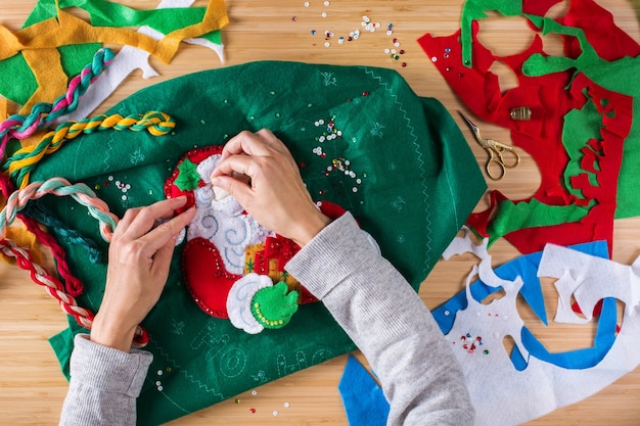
(1) Roughly how long would you say the gold scissors is? [m]
Solution: 0.09m
(2) Can you tell me whether the gray knit sleeve cuff @ (332,255) or the green felt scrap @ (579,140) is the bigger object?
Solution: The green felt scrap
(3) Does the green felt mitten surpass 0.12m in width? Reply YES or NO.
Solution: NO
(4) open gripper how much for the green felt scrap @ (579,140)? [m]
Solution: 0.05m
(5) Do you think the gray knit sleeve cuff @ (332,255) or the green felt scrap @ (579,140) is closer to the camera?
Solution: The gray knit sleeve cuff
